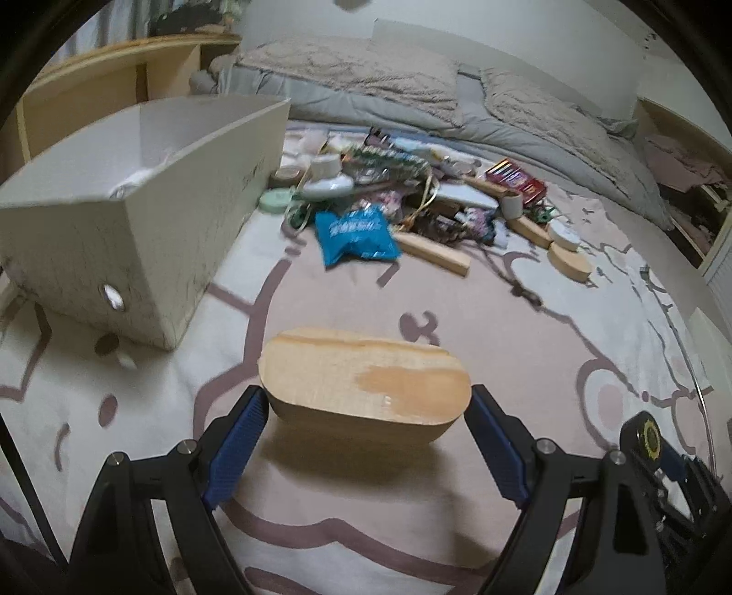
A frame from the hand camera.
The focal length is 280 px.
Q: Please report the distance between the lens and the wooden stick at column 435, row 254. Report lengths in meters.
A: 0.240 m.
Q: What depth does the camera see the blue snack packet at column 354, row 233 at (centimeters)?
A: 23.2 cm.
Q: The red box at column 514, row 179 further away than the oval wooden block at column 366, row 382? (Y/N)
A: Y.
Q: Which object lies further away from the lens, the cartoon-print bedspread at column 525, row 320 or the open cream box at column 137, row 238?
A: The cartoon-print bedspread.
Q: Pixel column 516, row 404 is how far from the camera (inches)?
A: 6.2 in.
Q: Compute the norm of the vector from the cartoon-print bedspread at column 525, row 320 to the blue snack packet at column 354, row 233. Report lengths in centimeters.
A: 16.4 cm.
